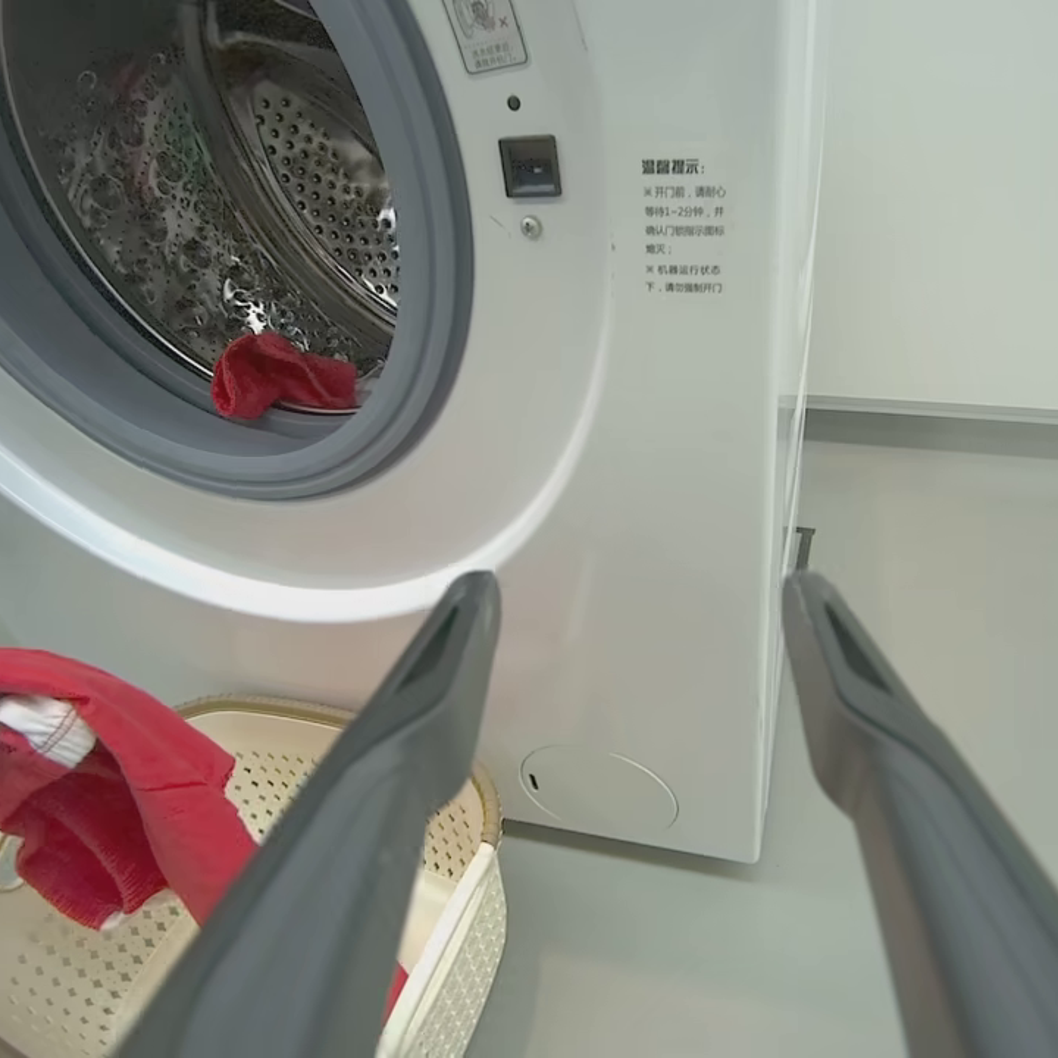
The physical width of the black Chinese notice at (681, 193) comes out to 3.0 cm.
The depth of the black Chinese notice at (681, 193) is 24.5 cm.
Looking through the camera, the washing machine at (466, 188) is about 27.9 cm away.
